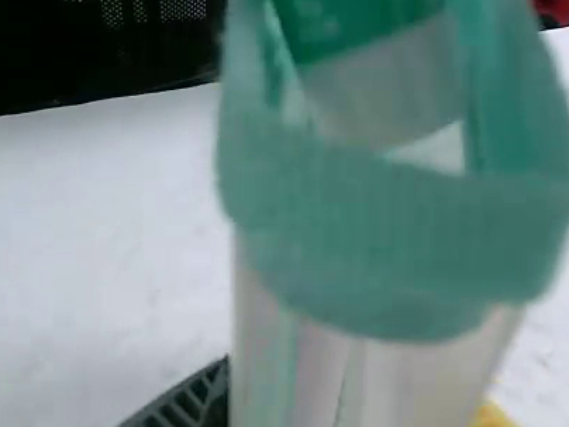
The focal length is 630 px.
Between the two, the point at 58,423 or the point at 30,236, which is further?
the point at 30,236

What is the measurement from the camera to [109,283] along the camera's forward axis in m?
0.363

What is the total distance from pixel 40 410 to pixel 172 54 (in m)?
0.433

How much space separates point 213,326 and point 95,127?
0.223 m

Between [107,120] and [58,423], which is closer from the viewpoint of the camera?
[58,423]

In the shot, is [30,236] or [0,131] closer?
[30,236]

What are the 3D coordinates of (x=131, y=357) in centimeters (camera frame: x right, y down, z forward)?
(-7.8, 7.4, 32.2)

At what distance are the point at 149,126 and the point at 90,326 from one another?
0.201 metres

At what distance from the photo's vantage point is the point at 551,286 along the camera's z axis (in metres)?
0.363

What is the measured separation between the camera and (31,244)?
1.271 ft

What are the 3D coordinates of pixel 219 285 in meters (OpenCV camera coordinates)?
(-0.038, 0.041, 0.363)

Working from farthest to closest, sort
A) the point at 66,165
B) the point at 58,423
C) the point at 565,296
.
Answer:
the point at 66,165 → the point at 565,296 → the point at 58,423

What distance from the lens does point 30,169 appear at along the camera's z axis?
44.6 cm

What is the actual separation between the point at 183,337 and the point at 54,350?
2.61 inches

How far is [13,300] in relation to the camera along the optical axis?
351mm

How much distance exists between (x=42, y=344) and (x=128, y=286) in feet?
0.184

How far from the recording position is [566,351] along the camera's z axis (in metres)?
0.332

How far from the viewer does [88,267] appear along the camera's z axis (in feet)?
1.225

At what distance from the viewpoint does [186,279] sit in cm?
36.7

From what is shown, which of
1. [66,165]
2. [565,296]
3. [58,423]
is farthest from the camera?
[66,165]

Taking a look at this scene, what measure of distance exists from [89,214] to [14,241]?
0.048 m

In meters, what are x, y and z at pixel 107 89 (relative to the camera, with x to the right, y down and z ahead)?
(-0.178, -0.125, 0.649)

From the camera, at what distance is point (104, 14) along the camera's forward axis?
602 millimetres
